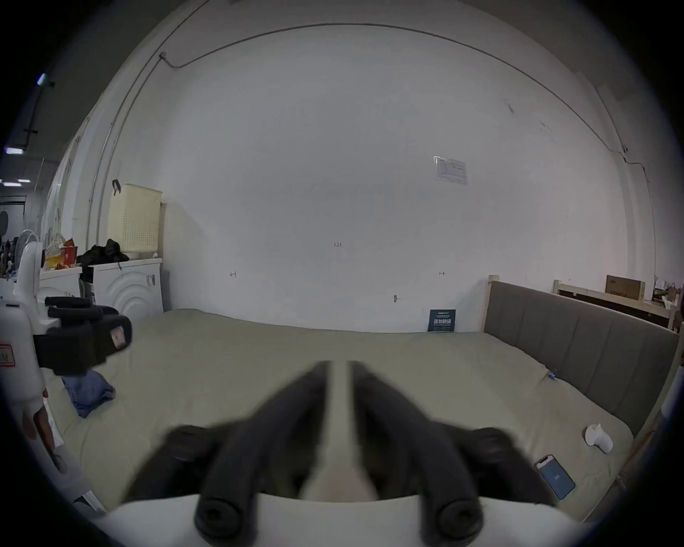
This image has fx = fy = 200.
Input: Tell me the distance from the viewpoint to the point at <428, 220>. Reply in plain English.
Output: Its depth is about 1.063 m.
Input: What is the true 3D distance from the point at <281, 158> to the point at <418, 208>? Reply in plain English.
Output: Estimated: 0.863 m.
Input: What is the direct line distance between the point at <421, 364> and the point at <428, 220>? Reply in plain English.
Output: Best guess: 0.771 m.
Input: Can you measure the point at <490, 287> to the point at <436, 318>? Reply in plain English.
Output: The distance is about 0.389 m.
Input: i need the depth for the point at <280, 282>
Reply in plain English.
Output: The point at <280, 282> sits about 1.127 m away.
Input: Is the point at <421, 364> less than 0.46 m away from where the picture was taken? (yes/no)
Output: No.
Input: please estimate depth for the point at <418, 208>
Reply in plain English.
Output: About 1.060 m.
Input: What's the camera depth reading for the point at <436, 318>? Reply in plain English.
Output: I'd estimate 1.107 m.
